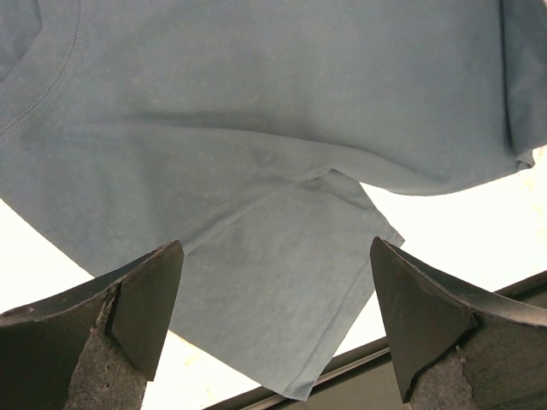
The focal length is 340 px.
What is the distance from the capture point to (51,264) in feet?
0.828

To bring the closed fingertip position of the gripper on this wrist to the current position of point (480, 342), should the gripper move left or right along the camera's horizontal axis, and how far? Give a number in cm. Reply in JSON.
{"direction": "right", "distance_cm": 4.3}

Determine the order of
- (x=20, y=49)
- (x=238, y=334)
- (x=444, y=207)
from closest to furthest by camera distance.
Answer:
(x=20, y=49) → (x=238, y=334) → (x=444, y=207)

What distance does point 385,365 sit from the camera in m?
0.354

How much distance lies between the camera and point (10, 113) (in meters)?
0.236

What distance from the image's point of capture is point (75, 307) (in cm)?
7.6

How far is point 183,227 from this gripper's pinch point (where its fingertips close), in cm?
15.2

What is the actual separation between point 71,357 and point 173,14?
0.883 ft

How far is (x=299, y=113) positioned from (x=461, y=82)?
18.8cm

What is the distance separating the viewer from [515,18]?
0.364 meters

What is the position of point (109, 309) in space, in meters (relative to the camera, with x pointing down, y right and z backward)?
(0.027, -0.044, -0.086)

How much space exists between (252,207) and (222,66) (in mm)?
121

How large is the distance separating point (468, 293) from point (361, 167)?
248 millimetres

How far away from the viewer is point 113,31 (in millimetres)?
251

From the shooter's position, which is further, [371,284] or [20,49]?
[371,284]

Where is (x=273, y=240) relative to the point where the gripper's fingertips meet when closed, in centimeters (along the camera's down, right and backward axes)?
(1.2, -0.3, -15.5)

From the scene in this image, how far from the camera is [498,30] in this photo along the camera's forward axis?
0.361 metres

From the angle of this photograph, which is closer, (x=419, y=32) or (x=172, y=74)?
(x=172, y=74)

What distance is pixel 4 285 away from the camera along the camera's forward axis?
24.4cm

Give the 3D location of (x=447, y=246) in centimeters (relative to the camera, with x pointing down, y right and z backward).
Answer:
(4.4, 18.6, -36.6)

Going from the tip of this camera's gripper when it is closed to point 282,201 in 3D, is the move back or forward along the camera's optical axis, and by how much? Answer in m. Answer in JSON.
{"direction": "forward", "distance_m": 0.154}

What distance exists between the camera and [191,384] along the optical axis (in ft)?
0.964

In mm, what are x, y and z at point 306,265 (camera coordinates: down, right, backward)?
(56, 26, -316)

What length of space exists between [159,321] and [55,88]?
8.44 inches

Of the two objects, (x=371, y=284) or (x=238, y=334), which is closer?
(x=238, y=334)

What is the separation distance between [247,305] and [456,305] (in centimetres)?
24.5

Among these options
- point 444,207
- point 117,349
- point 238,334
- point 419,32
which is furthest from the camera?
point 444,207
